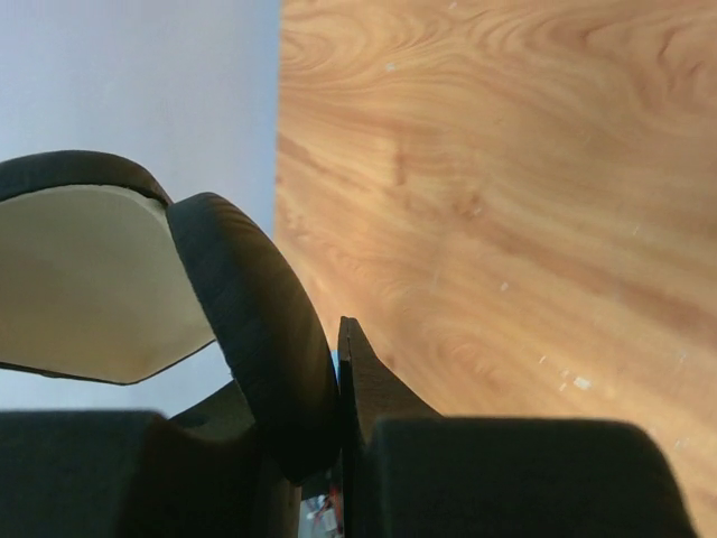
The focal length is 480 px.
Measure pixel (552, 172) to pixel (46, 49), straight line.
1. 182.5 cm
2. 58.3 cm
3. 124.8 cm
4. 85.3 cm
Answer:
2. 58.3 cm
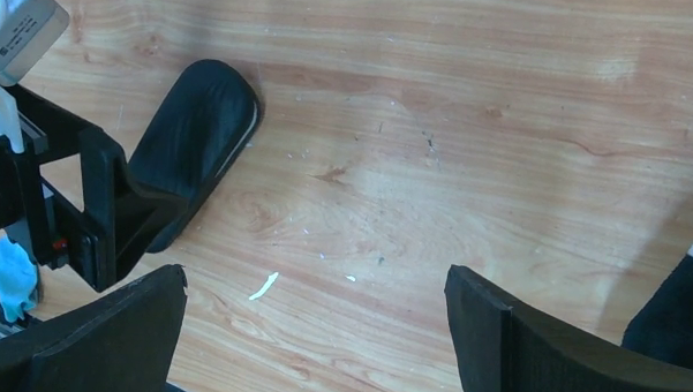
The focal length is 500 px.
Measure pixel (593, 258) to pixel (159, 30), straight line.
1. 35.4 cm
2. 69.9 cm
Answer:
1. 35.4 cm
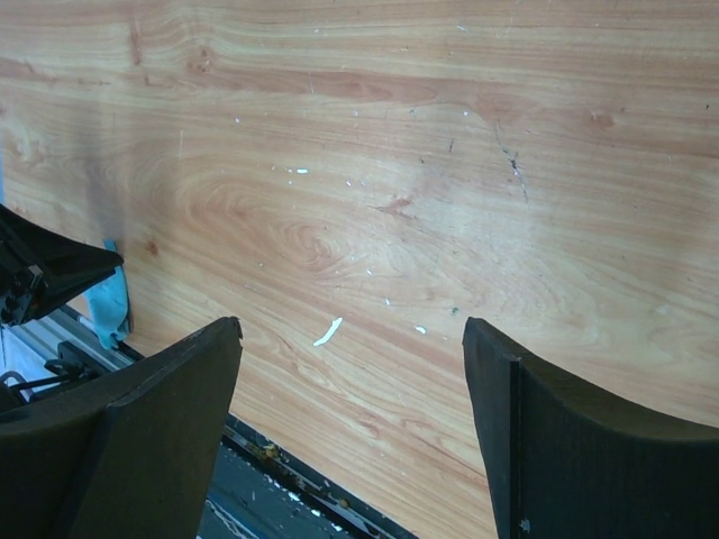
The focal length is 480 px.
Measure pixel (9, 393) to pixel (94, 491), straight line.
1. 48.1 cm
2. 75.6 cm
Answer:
1. 48.1 cm
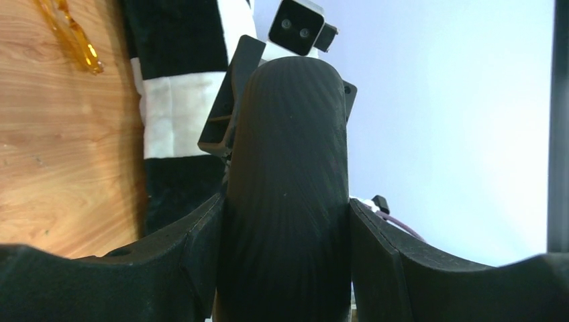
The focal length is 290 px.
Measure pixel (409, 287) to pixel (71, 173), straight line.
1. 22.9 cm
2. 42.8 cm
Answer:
2. 42.8 cm
